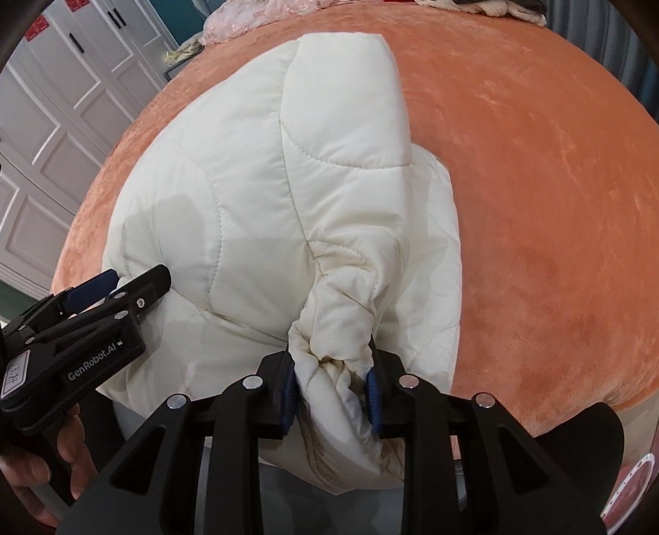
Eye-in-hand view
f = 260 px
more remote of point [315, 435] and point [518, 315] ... point [518, 315]
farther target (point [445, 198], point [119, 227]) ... point [119, 227]
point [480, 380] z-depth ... 12.6 cm
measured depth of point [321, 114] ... 9.8 cm
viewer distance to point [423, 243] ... 11.0 cm
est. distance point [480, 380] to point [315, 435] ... 11.1 cm
